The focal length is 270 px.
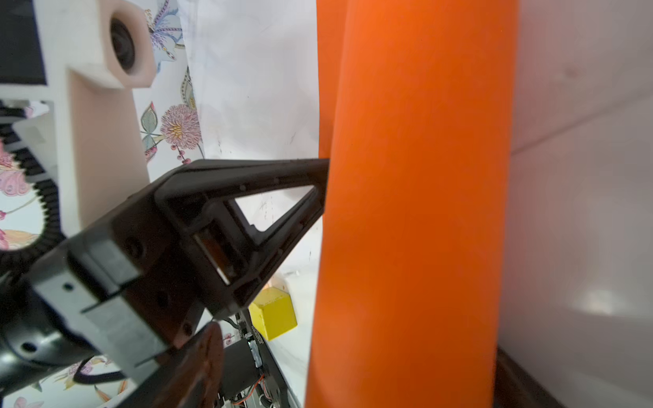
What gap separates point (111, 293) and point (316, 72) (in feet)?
0.409

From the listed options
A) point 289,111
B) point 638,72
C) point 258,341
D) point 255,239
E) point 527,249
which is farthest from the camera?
point 258,341

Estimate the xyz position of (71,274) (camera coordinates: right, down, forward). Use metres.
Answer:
(-0.079, 0.020, 0.087)

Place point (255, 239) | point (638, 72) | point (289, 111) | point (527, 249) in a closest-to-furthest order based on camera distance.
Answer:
point (638, 72) < point (527, 249) < point (255, 239) < point (289, 111)

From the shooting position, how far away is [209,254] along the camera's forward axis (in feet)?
0.400

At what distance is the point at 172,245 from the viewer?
0.381ft

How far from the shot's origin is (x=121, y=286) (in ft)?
0.309

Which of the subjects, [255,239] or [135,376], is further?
[255,239]

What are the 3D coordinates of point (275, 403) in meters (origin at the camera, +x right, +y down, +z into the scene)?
(-0.069, 0.255, 0.384)

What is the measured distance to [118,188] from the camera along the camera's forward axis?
0.122 meters

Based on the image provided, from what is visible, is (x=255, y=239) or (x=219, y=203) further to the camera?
(x=255, y=239)

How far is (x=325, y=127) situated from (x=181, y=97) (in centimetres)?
55.8

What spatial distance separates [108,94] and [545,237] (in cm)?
16.2

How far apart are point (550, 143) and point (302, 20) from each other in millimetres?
132

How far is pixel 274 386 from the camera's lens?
37.4 centimetres

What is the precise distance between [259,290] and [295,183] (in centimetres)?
5.3

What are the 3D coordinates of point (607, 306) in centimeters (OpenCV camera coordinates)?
(6.5, 2.2, 6.0)

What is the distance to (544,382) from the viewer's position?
7.7 cm

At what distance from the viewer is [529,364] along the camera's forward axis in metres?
0.079

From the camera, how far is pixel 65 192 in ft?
0.343

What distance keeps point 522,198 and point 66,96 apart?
152 millimetres

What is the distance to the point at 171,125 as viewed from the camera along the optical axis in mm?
574

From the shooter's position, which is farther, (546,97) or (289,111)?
(289,111)
